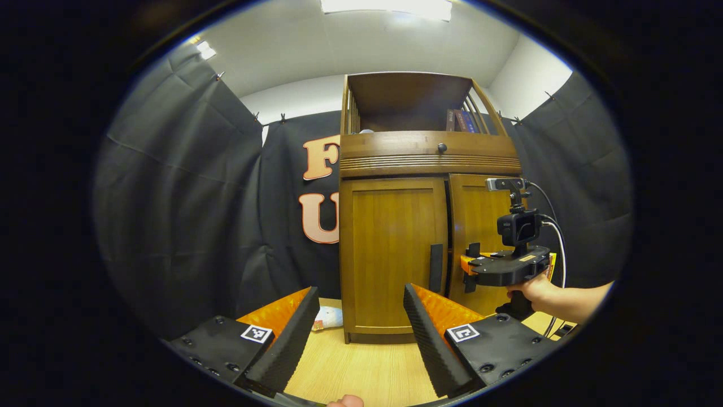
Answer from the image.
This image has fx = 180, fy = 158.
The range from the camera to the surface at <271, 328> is 7.4 centimetres.
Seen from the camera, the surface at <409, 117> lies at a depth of 88.9 centimetres.
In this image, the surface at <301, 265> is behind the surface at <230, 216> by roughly 27.5 centimetres.
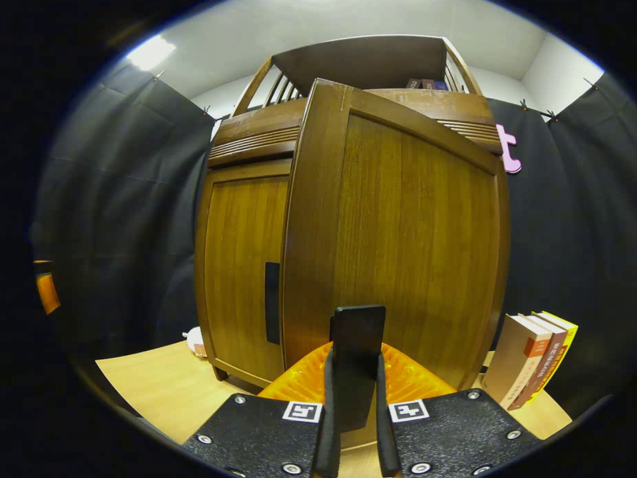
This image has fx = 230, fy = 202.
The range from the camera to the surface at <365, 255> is 16.4 centimetres.
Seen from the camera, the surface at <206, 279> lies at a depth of 42.7 centimetres.
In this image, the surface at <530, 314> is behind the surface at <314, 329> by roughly 38.3 centimetres.
